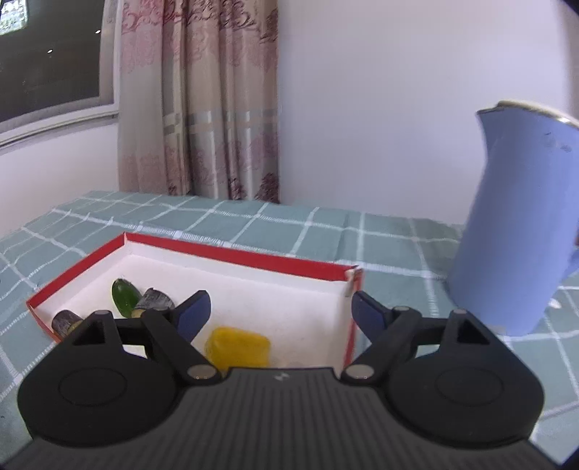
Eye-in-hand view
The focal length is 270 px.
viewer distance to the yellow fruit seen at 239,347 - 6 inches
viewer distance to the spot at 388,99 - 35 inches
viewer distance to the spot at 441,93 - 30 inches
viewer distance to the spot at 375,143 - 39 inches
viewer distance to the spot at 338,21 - 33 inches
